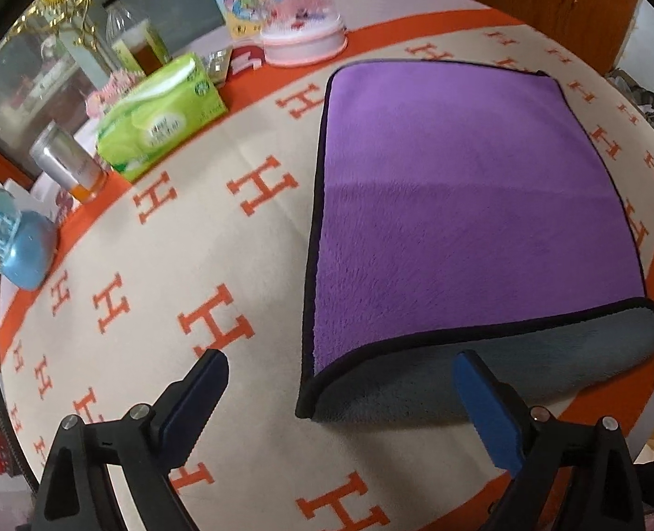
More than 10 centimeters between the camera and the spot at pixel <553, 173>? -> Yes
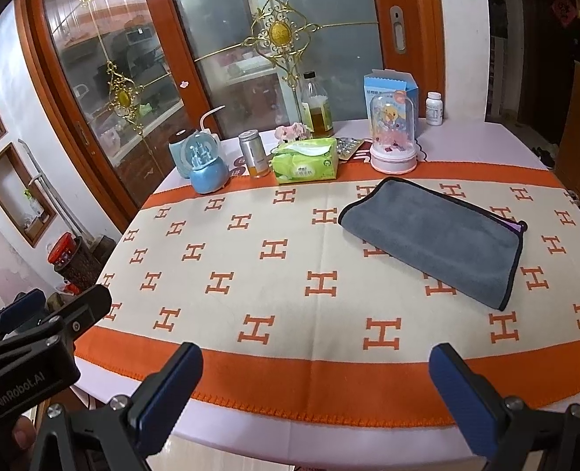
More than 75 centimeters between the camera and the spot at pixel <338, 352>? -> No
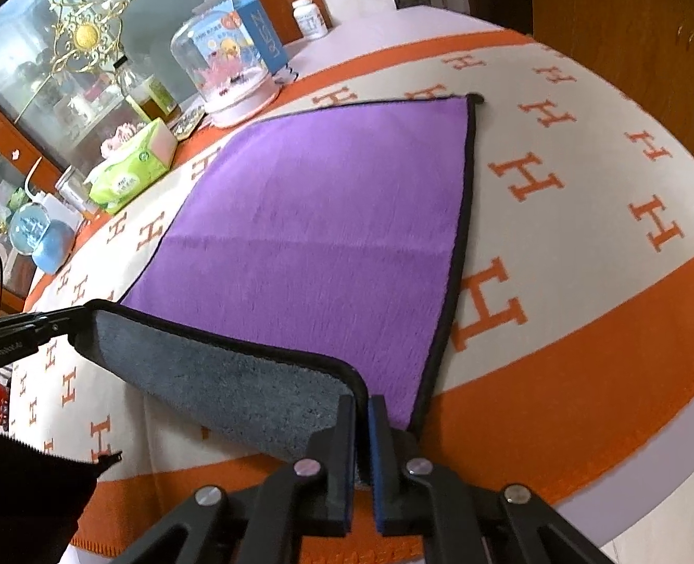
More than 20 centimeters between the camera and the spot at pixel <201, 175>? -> Yes
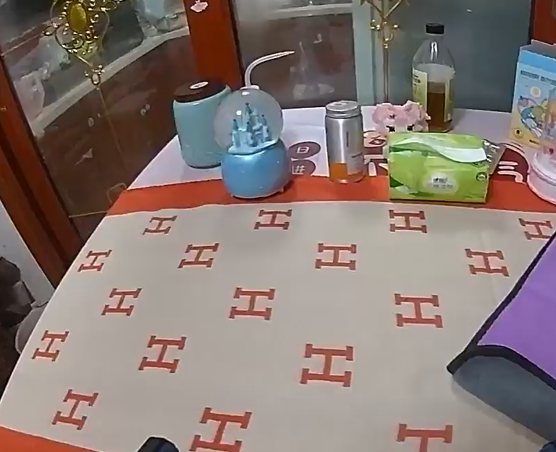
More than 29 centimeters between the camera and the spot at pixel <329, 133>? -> Yes
